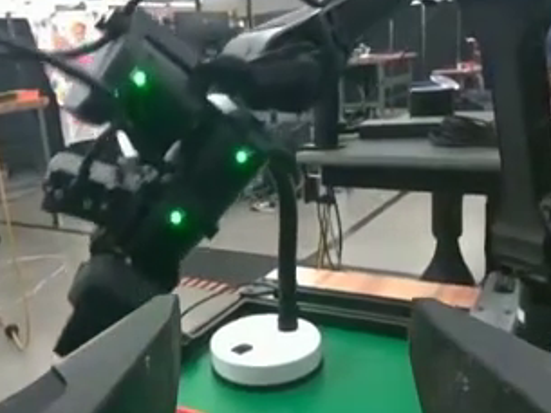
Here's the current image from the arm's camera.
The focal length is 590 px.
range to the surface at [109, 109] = 34.3 centimetres
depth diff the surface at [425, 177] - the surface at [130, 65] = 68.5 centimetres
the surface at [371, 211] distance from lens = 400.8 centimetres
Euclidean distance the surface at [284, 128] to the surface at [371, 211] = 364.4 centimetres
